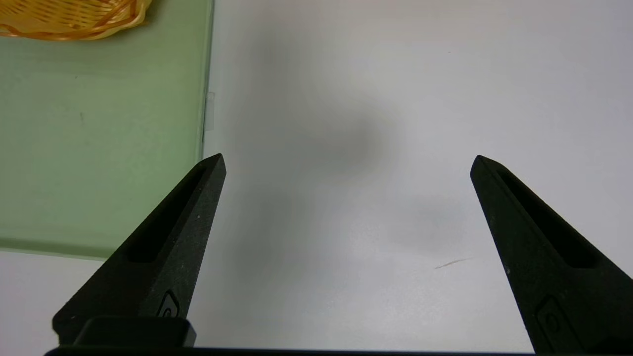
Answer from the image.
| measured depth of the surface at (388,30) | 24.9 cm |
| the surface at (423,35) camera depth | 24.8 cm |
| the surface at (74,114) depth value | 26.5 cm |
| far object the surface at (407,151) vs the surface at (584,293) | The surface at (407,151) |
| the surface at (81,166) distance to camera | 26.4 cm |
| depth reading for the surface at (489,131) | 24.3 cm |
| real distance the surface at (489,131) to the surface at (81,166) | 32.9 cm |
